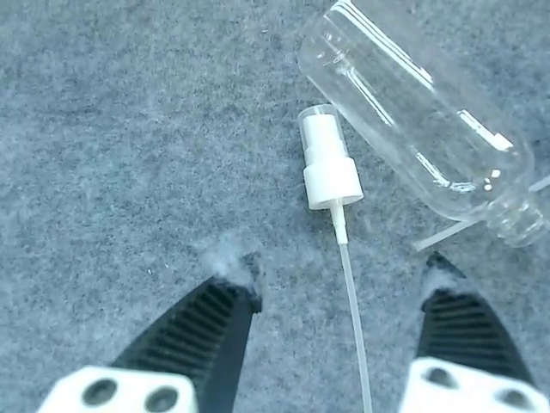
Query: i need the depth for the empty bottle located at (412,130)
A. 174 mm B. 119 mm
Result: A.
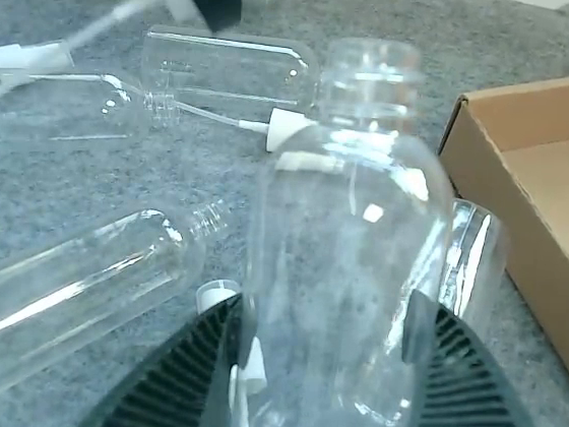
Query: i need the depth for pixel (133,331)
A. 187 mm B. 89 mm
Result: A.
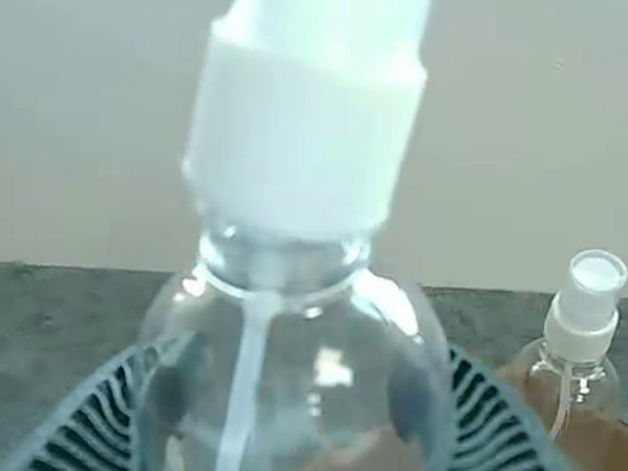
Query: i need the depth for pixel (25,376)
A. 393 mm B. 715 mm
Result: A.
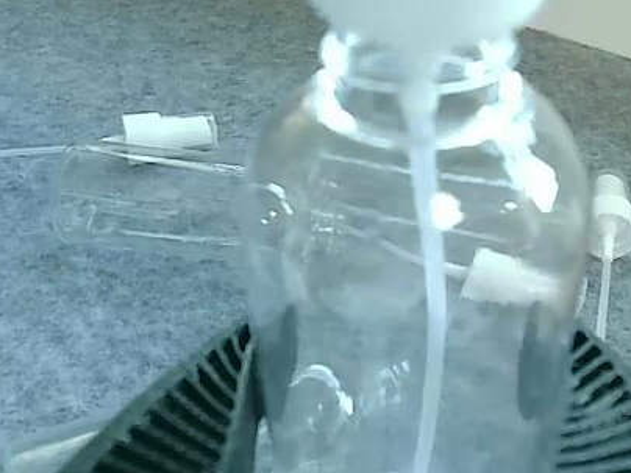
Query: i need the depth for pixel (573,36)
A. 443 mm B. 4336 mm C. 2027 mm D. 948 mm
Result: A.
